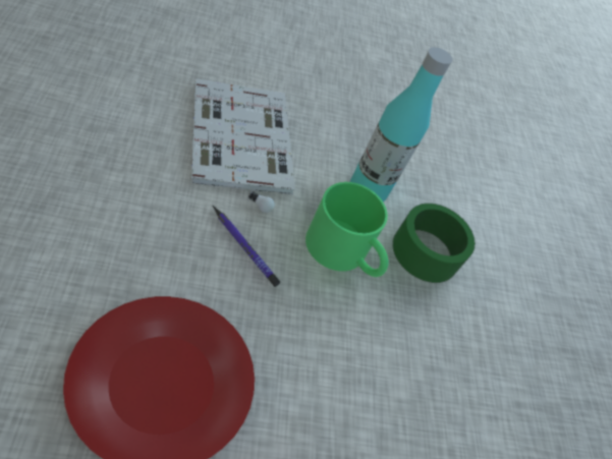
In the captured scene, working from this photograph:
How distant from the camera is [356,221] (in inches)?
29.06

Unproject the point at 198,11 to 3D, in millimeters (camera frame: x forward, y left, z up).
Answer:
(961, 185, 374)

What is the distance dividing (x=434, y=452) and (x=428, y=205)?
1.030ft

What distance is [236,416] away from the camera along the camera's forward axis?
1.774 feet

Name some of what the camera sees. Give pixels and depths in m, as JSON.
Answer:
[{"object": "pen", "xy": [247, 247], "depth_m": 0.676}, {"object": "book", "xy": [240, 138], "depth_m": 0.784}, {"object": "mug", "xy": [354, 217], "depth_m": 0.736}, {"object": "plate", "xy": [159, 385], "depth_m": 0.553}]

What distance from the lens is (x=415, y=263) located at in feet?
2.348

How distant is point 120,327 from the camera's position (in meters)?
0.569

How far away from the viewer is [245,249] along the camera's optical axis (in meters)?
0.676

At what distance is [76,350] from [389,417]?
0.326 meters

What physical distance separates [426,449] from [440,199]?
377mm

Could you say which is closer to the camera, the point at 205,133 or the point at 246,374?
the point at 246,374

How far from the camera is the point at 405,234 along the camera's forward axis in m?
0.717

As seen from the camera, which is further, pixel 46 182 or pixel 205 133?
pixel 205 133

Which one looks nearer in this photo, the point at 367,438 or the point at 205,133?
the point at 367,438

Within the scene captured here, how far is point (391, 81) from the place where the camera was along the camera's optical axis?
3.255 ft

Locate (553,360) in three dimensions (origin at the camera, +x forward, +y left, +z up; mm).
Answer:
(709, -315, -167)

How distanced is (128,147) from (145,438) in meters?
0.379

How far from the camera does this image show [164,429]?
529 mm
